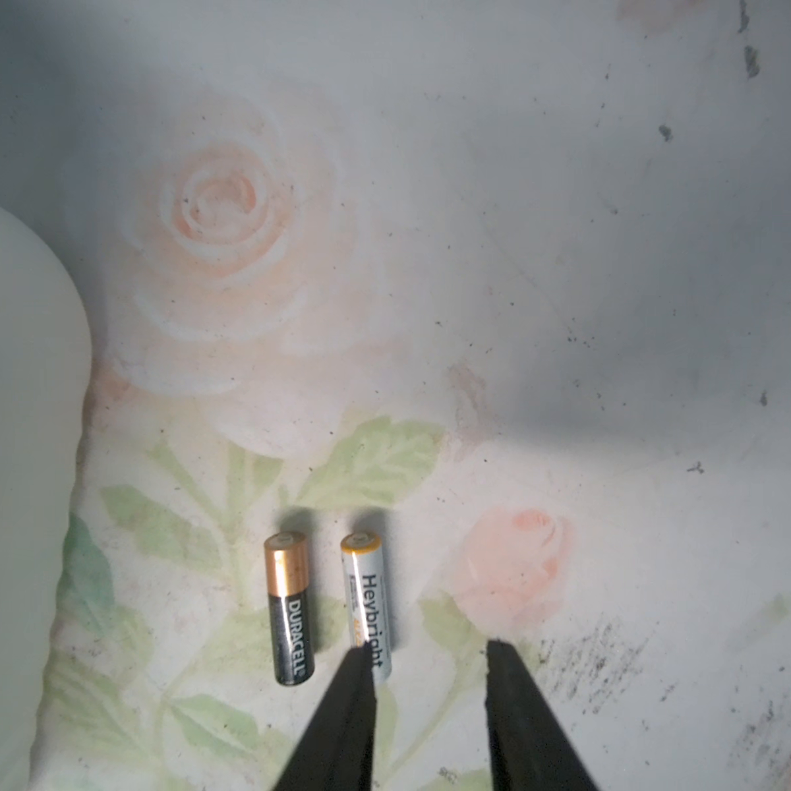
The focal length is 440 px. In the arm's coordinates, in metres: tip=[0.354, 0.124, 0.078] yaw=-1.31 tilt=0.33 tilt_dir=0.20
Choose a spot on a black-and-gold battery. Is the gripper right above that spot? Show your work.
Black-and-gold battery: at (288, 545)
Going straight down, the gripper lands at: (414, 530)
Error right in the picture ≈ -0.042 m
Error up in the picture ≈ 0.000 m
Picture right, in the arm's axes = (cos(yaw), sin(yaw)) = (cos(-1.31), sin(-1.31)) = (0.258, -0.966)
Picture up, in the arm's axes = (-sin(yaw), cos(yaw)) = (0.966, 0.258)
Move = error right × picture right + error up × picture up = -0.042 × (0.258, -0.966) + 0.000 × (0.966, 0.258) = (-0.011, 0.041) m
New position = tip + move = (0.354, 0.124) + (-0.011, 0.041) = (0.343, 0.165) m
Length of the move = √((-0.011)² + 0.041²) = 0.042 m
Lined up (within 0.02 m)? 0.042 ≥ 0.02, so no
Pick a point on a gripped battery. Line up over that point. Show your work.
Gripped battery: at (362, 545)
Going straight down, the gripper lands at: (414, 530)
Error right in the picture ≈ -0.017 m
Error up in the picture ≈ -0.001 m
Picture right, in the arm's axes = (cos(yaw), sin(yaw)) = (cos(-1.31), sin(-1.31)) = (0.258, -0.966)
Picture up, in the arm's axes = (-sin(yaw), cos(yaw)) = (0.966, 0.258)
Move = error right × picture right + error up × picture up = -0.017 × (0.258, -0.966) + (-0.001) × (0.966, 0.258) = (-0.005, 0.016) m
New position = tip + move = (0.354, 0.124) + (-0.005, 0.016) = (0.349, 0.140) m
Length of the move = √((-0.005)² + 0.016²) = 0.017 m
Lined up to begin with (within 0.02 m)? 0.017 < 0.02, so yes
